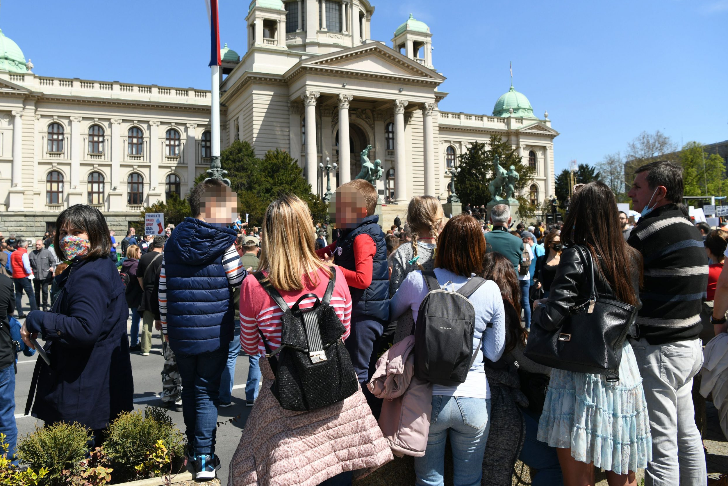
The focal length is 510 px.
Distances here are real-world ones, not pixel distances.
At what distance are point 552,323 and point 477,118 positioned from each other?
61.6 meters

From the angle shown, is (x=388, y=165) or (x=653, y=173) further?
(x=388, y=165)

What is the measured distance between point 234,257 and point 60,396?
1454mm

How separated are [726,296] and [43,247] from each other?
1745 cm

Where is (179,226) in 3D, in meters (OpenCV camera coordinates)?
(-1.36, -0.12, 3.75)

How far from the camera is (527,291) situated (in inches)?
406

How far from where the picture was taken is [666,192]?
3.50 m

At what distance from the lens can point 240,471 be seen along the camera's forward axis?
2.77 metres

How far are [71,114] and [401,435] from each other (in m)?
49.5

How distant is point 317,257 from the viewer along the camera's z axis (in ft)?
10.5

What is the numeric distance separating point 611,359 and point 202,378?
2.72 m

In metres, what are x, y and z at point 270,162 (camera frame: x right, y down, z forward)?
(-6.49, -5.54, 35.24)

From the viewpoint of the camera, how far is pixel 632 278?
303cm

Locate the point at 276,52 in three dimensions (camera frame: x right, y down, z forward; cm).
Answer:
(-746, -1614, 4319)

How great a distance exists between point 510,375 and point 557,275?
2.76ft

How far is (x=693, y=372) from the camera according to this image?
133 inches

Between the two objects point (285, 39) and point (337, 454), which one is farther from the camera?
point (285, 39)

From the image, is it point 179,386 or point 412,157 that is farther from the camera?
point 412,157

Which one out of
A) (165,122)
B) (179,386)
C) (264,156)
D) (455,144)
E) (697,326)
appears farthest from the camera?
(455,144)

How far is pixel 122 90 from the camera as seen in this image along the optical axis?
45660mm

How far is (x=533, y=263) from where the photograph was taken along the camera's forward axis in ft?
37.3

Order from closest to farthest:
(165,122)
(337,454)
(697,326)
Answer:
1. (337,454)
2. (697,326)
3. (165,122)

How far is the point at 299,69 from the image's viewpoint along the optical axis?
129 ft
